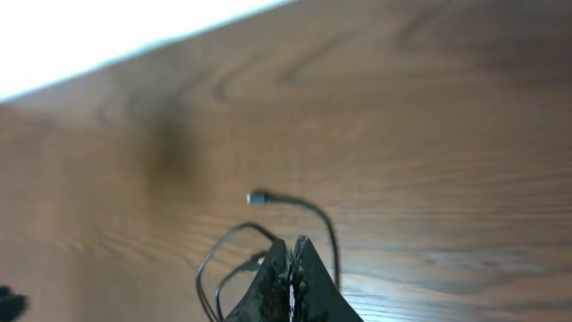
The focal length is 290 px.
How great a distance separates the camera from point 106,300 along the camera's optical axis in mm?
484

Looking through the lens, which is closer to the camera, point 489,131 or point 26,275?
point 489,131

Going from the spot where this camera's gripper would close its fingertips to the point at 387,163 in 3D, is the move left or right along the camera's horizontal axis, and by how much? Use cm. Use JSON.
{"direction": "right", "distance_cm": 10.6}

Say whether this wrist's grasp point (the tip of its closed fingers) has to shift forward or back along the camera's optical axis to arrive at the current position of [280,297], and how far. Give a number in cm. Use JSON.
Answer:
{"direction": "back", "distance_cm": 2.9}

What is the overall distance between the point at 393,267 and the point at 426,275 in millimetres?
30

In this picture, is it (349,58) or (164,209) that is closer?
(349,58)

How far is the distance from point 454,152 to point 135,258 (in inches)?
18.49

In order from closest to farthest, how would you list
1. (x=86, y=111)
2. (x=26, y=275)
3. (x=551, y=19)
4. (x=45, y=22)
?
1. (x=551, y=19)
2. (x=45, y=22)
3. (x=86, y=111)
4. (x=26, y=275)

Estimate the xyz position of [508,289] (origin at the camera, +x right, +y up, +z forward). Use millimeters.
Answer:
(188, -109, 240)

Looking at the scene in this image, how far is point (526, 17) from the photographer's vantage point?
25.2 centimetres

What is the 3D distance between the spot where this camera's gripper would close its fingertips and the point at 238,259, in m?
0.295

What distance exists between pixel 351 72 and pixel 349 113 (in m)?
0.046

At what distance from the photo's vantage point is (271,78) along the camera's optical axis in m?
0.372

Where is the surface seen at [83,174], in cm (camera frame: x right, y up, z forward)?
(-38.4, -2.9, 55.3)

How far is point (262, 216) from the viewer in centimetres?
35.8

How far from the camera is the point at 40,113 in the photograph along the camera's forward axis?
659mm

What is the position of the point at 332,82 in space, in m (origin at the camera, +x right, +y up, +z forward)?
(0.056, 0.088, 0.332)

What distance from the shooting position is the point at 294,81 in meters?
0.356

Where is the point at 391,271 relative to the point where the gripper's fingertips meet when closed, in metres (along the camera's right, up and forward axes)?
(0.106, -0.075, 0.189)

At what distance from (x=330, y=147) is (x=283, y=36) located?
0.159 meters

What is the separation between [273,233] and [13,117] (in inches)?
31.09

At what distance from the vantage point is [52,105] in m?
0.638

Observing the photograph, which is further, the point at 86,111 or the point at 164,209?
the point at 86,111

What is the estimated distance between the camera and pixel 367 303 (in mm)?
291

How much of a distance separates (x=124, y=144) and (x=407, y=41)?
0.461 metres

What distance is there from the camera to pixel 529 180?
0.241 meters

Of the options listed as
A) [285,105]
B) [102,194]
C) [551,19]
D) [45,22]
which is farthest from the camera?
[102,194]
